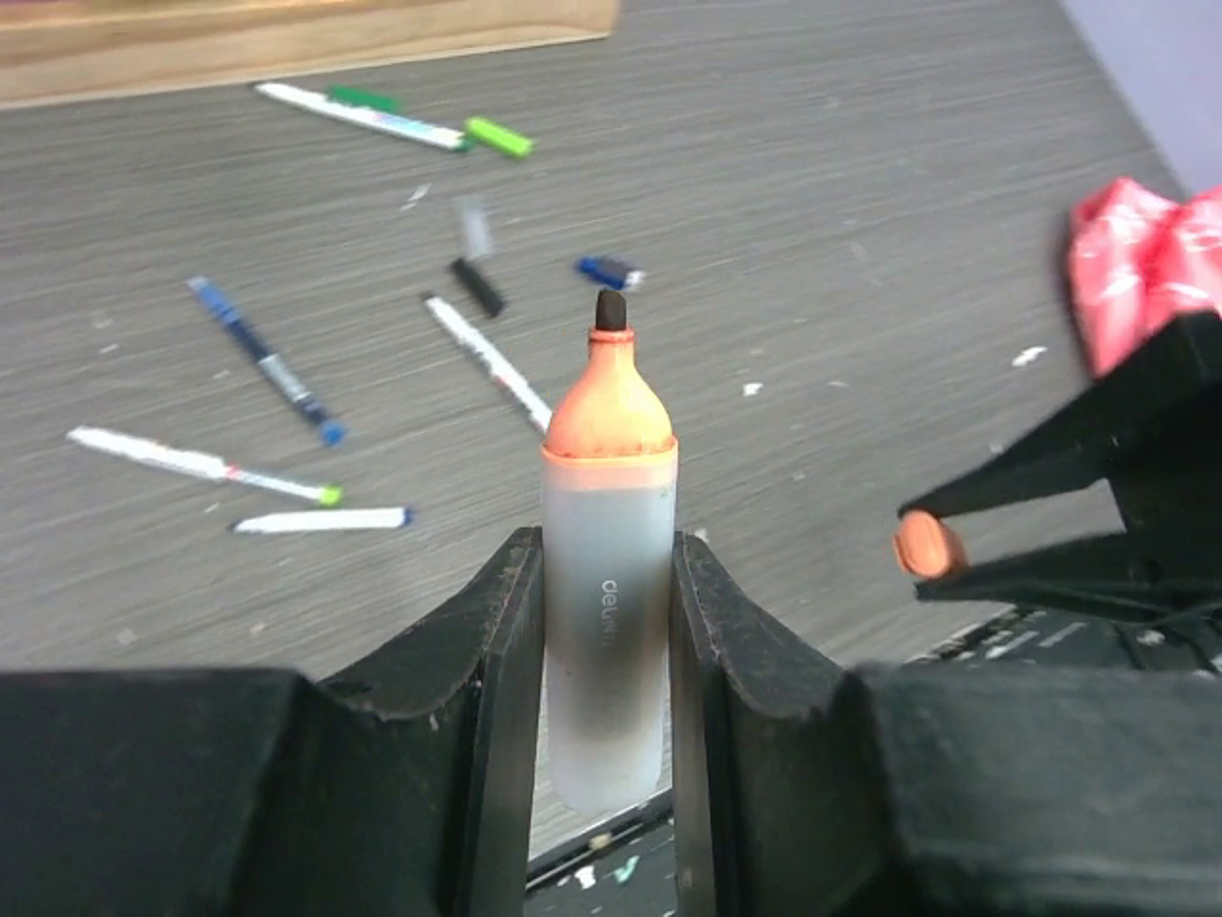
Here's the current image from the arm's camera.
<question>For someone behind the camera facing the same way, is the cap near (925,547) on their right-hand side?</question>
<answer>yes</answer>
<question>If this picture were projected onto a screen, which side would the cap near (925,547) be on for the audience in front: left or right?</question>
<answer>right</answer>
